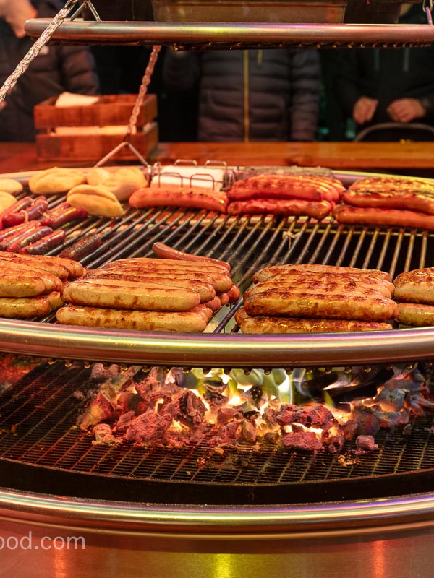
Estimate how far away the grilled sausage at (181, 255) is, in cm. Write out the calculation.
Edge pixels: (152, 247), (230, 271)
True span ≈ 36.7 cm
Apparent span = √((230 − 152)² + (271 − 247)²) = 82 px
Focal length ≈ 810 px
Depth = focal length × true span / apparent span = 810 × 36.7 / 82 = 362.5 cm
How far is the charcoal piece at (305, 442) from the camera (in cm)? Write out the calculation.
Edge pixels: (282, 439), (322, 443)
True span ≈ 17.1 cm
Apparent span = √((322 − 282)² + (443 − 439)²) = 40 px
Depth = focal length × true span / apparent span = 810 × 17.1 / 40 = 346.3 cm
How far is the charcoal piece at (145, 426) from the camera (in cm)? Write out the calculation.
Edge pixels: (124, 434), (172, 421)
True span ≈ 21.3 cm
Apparent span = √((172 − 124)² + (434 − 421)²) = 50 px
Depth = focal length × true span / apparent span = 810 × 21.3 / 50 = 345.1 cm
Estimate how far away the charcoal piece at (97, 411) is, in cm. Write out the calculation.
Edge pixels: (78, 425), (115, 408)
True span ≈ 18.0 cm
Apparent span = √((115 − 78)² + (425 − 408)²) = 41 px
Depth = focal length × true span / apparent span = 810 × 18.0 / 41 = 355.6 cm
